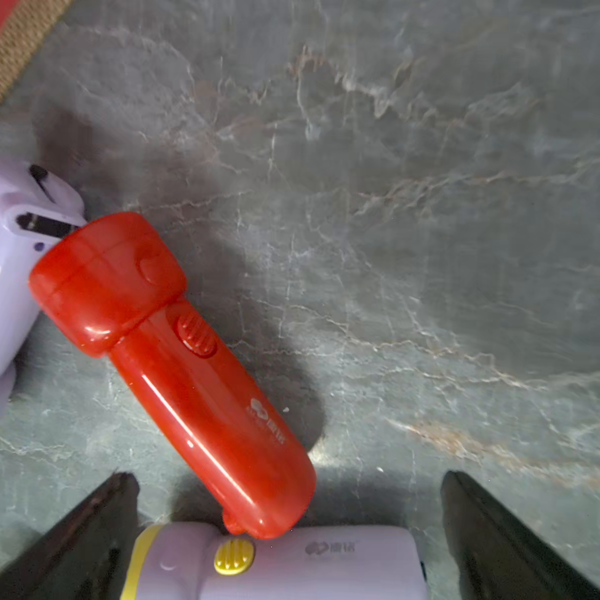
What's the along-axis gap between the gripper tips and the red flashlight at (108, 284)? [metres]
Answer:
0.035m
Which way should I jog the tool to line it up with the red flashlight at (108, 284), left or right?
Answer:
left
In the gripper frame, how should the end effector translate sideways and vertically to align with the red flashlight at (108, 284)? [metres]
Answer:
left: 0.059m and up: 0.044m
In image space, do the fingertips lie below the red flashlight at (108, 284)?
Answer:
yes
